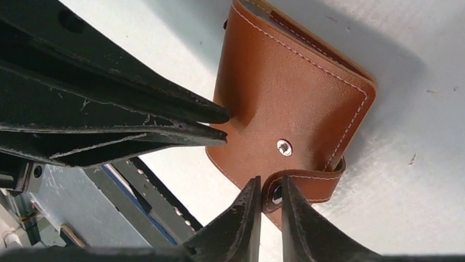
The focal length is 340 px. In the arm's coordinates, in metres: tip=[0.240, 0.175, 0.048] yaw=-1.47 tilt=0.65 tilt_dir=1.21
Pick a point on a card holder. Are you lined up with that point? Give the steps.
Card holder: pixel (295, 92)
Going straight down, the gripper lands at: (294, 161)
Error right in the image ≈ -0.003 m
Error up in the image ≈ 0.034 m
Image right, in the arm's axes = (cos(yaw), sin(yaw)) = (cos(-1.47), sin(-1.47)) = (0.101, -0.995)
Image up, in the arm's axes = (-sin(yaw), cos(yaw)) = (0.995, 0.101)
Move = error right × image right + error up × image up = -0.003 × (0.101, -0.995) + 0.034 × (0.995, 0.101) = (0.034, 0.006) m
New position = tip + move = (0.240, 0.175) + (0.034, 0.006) = (0.274, 0.181) m
Distance to move = √(0.034² + 0.006²) = 0.035 m
Lined up (within 0.02 m)? 0.035 ≥ 0.02, so no
